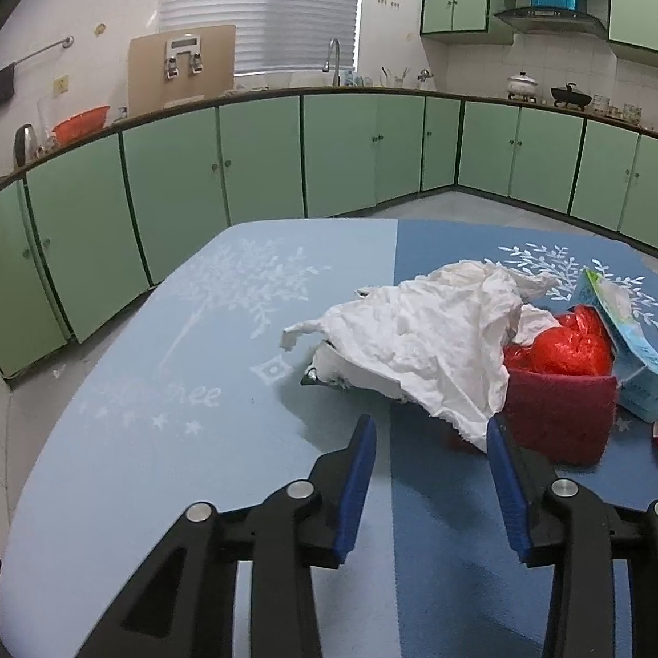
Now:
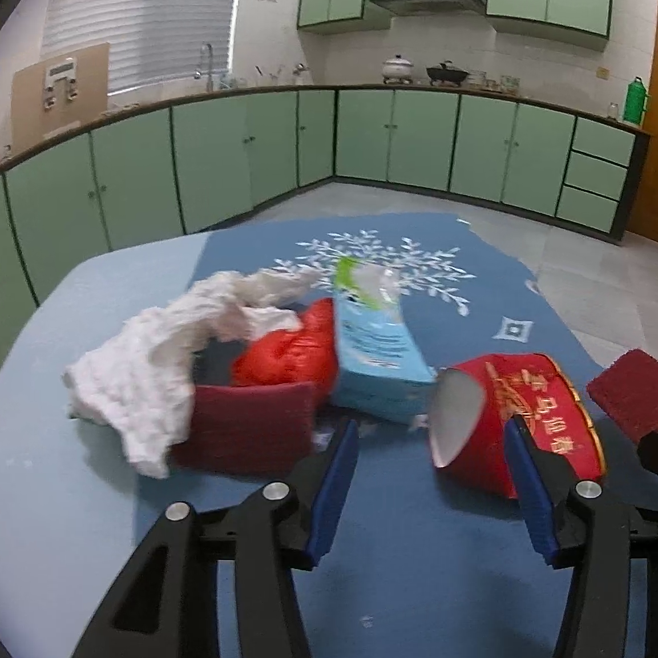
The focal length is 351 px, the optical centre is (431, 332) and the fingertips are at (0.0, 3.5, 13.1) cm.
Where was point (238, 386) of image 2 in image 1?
[540, 372]
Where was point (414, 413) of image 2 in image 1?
out of view
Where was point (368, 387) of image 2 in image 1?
[653, 386]
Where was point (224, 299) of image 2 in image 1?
[517, 288]
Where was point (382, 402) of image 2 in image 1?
[651, 401]
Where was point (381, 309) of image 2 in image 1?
[625, 322]
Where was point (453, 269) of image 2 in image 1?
[644, 295]
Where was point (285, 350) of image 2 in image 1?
[579, 345]
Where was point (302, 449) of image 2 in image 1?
[602, 436]
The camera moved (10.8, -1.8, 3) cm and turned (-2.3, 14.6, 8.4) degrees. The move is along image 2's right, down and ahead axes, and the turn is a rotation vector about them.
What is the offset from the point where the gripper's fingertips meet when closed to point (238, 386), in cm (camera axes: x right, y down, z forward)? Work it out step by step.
Match in image 1: (540, 372)
Lens distortion: too large to triangulate
Estimated depth: about 16.7 cm
Right of the camera: about -10.4 cm
Down from the camera: about 2.9 cm
Offset = (right, down, depth) - fingertips = (-10.4, 2.9, 16.7) - (0.0, 3.5, 13.1) = (-10.4, -0.6, 3.6) cm
If I closed now, would that point be between the fingertips? no
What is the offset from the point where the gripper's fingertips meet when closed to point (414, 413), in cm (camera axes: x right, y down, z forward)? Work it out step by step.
Match in image 1: out of view, so can't triangulate
Estimated depth: about 18.2 cm
Right of the camera = (x - centre x) * depth / focal length = (414 - 431) * 18.2 / 351 = -0.9 cm
Down from the camera = (y - centre y) * depth / focal length = (413 - 332) * 18.2 / 351 = 4.2 cm
Offset = (right, down, depth) - fingertips = (-0.9, 4.2, 18.2) - (0.0, 3.5, 13.1) = (-0.9, 0.7, 5.1) cm
If I closed now, would that point be between the fingertips? no
